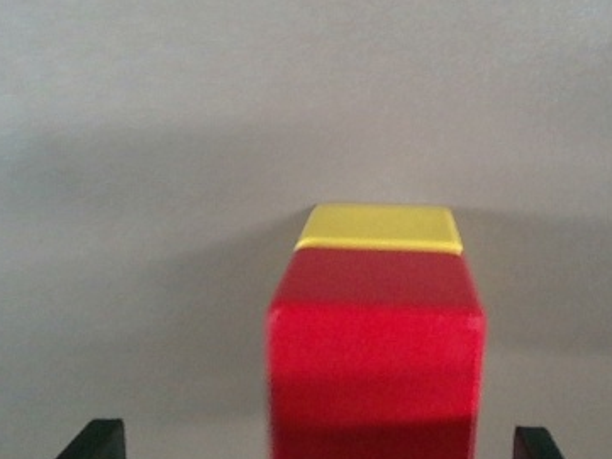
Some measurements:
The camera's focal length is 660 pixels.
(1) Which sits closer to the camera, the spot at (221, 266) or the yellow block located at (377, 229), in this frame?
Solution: the yellow block located at (377, 229)
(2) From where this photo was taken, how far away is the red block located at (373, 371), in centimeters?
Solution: 15.6 cm
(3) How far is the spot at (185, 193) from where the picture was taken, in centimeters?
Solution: 25.4 cm
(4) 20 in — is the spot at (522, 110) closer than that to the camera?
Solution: yes
